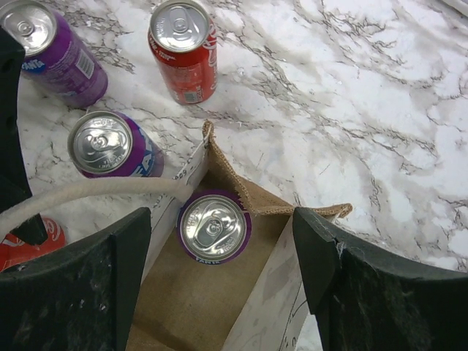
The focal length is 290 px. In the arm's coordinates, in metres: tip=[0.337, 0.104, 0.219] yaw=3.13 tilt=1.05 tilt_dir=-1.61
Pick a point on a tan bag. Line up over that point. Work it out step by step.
Tan bag: pixel (192, 301)
Going straight down, the gripper lands at: (220, 217)
Offset right in the picture ≈ -0.031 m
Offset up in the picture ≈ -0.093 m
Picture right, in the arm's axes = (cos(yaw), sin(yaw)) = (cos(3.13), sin(3.13)) = (-1.000, 0.012)
Picture up, in the arm's axes = (-sin(yaw), cos(yaw)) = (-0.012, -1.000)
Move = offset right · picture right + offset up · picture up = -0.031 · (-1.000, 0.012) + (-0.093) · (-0.012, -1.000) = (0.032, 0.093) m
Goal = tip + move = (0.337, 0.104) + (0.032, 0.093) = (0.369, 0.197) m
Distance to move = √(0.032² + 0.093²) = 0.098 m
Lined up before moving (within 0.02 m)? 0.098 ≥ 0.02, so no
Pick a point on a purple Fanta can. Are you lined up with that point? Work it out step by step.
Purple Fanta can: pixel (107, 144)
Going straight down, the gripper lands at: (220, 217)
Offset right in the picture ≈ -0.094 m
Offset up in the picture ≈ 0.061 m
Picture right, in the arm's axes = (cos(yaw), sin(yaw)) = (cos(3.13), sin(3.13)) = (-1.000, 0.012)
Picture up, in the arm's axes = (-sin(yaw), cos(yaw)) = (-0.012, -1.000)
Move = offset right · picture right + offset up · picture up = -0.094 · (-1.000, 0.012) + 0.061 · (-0.012, -1.000) = (0.093, -0.062) m
Goal = tip + move = (0.337, 0.104) + (0.093, -0.062) = (0.430, 0.042) m
Distance to move = √(0.093² + (-0.062)²) = 0.112 m
Lined up (within 0.02 m)? 0.112 ≥ 0.02, so no
